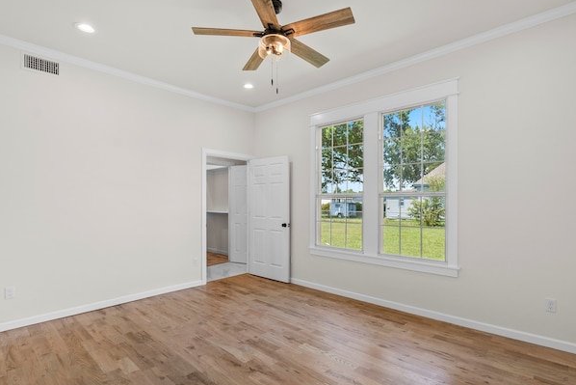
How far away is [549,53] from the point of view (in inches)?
108

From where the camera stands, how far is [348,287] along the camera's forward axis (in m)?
4.10

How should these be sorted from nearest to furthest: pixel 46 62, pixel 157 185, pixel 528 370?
pixel 528 370 < pixel 46 62 < pixel 157 185

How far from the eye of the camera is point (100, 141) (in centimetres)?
377

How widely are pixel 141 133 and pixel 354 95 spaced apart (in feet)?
9.77

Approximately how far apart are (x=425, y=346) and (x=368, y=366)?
0.67 metres

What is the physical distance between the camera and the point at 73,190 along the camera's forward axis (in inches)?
139

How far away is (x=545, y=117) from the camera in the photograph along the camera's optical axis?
8.98 feet

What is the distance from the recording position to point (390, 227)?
3783 mm

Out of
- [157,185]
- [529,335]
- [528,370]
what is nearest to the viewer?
[528,370]

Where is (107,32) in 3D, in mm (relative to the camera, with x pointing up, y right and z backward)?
(1597, -1803, -3041)

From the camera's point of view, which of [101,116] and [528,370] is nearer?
[528,370]

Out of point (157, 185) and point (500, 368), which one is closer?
point (500, 368)

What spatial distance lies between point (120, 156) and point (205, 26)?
80.3 inches

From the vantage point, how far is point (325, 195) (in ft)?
14.8

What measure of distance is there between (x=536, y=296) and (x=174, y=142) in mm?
4661

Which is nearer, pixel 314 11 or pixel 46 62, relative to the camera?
pixel 314 11

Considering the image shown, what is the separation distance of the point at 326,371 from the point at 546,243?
7.52ft

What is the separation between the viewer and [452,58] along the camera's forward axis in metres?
3.29

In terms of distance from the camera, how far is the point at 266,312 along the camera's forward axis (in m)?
3.55

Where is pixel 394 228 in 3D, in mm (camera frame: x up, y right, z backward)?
(-449, 1340, -3747)

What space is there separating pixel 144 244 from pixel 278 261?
6.65 ft

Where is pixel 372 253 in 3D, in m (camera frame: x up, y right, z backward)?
(-0.79, 1.10, -3.87)
